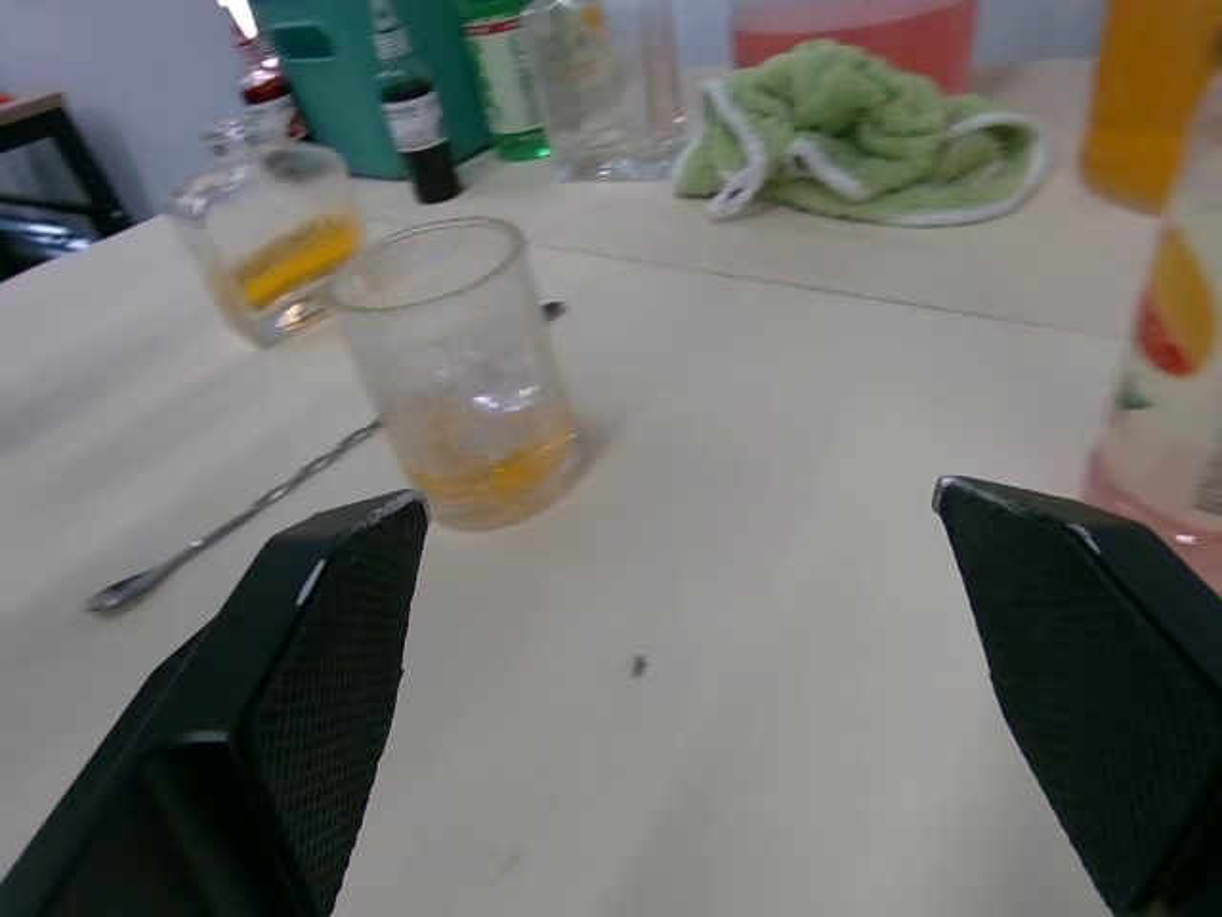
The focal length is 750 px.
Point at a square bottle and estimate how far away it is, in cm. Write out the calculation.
Location: (268, 241)
Opposite edges: (216, 300), (329, 150)
Span in the image = √((329 - 216)² + (300 - 150)²) = 188 px
True span ≈ 10.7 cm
Depth = focal length × true span / span in the image = 750 × 10.7 / 188 = 42.7 cm
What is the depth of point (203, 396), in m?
0.396
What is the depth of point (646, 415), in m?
0.317
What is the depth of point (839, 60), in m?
0.417
